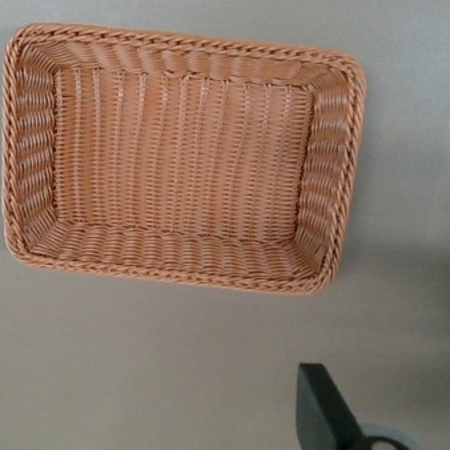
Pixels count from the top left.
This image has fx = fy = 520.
Distance from the jaw tips to the brown basket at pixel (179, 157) along the approach axis (centimetres)? Just the number.
=> 40.9
By how much, and which way, is the brown basket off to the side of the gripper (centimetres)? Just the number. Count right as positive.
=> 1.0
Estimate the vertical offset, in the end effector's frame, from the end-effector axis to the brown basket. Report lengths in centimetres. Just the number. Count down as positive.
=> -6.9
